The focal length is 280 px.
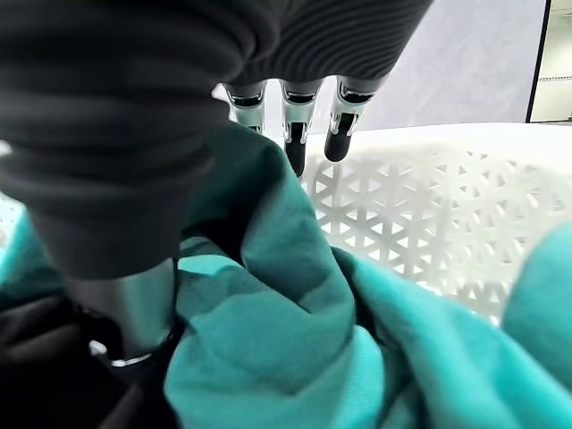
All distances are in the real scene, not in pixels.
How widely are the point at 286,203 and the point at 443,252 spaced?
0.131 m

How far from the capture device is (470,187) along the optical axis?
0.161m

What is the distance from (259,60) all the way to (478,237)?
0.163 metres

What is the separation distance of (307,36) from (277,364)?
8.2 cm

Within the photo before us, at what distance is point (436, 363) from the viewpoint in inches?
2.56

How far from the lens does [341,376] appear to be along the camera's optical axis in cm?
6.4

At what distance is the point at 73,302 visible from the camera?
6.9cm

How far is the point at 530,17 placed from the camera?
0.354 metres

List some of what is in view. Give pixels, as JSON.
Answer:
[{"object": "teal cloth", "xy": [295, 340]}]

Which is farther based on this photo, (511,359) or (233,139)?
(233,139)

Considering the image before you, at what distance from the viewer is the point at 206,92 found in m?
0.053

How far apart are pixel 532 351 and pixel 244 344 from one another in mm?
95

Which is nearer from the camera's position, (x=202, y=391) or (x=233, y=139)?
(x=202, y=391)

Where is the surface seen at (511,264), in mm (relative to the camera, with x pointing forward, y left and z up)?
(159, -135, -20)

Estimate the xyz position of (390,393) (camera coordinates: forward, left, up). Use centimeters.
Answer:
(6.6, -2.7, -3.8)

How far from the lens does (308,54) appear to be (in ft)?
0.263

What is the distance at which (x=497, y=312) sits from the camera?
15.8 cm
